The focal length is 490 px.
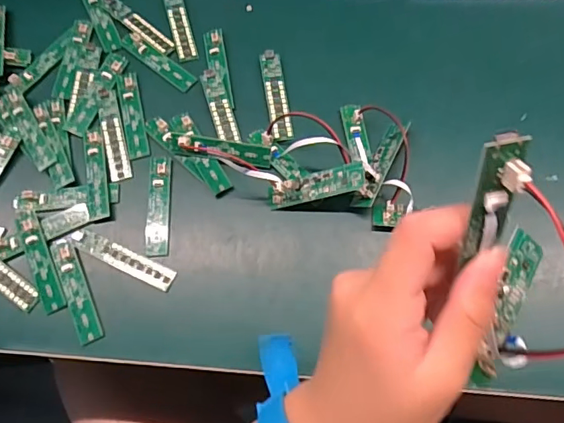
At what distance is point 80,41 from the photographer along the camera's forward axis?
46.0 cm

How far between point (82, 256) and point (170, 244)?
6.8cm

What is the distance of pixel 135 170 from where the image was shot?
1.367 feet

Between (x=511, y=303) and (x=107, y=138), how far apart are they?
0.340m

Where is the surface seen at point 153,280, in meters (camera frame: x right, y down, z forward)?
(-0.098, 0.053, 0.381)

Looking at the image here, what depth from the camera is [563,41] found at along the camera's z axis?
0.409m

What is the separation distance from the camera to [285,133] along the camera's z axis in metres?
0.411

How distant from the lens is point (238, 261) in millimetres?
382

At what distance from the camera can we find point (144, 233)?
396 millimetres

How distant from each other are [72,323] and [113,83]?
0.686ft

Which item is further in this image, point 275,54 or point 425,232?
point 275,54

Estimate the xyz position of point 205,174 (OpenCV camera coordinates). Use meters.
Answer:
(-0.062, -0.030, 0.403)

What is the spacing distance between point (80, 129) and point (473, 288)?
1.192 ft

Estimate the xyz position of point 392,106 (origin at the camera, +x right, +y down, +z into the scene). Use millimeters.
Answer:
(95, -90, 413)

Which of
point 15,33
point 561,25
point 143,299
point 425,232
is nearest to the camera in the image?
point 425,232

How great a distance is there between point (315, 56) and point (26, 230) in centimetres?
28.1

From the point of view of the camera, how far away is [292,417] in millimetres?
223

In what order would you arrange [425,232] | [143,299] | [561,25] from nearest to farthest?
[425,232]
[143,299]
[561,25]

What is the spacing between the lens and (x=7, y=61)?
456 millimetres

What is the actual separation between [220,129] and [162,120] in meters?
0.053

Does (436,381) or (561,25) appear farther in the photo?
(561,25)

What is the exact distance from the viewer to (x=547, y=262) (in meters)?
0.354

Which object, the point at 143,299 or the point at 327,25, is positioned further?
the point at 327,25
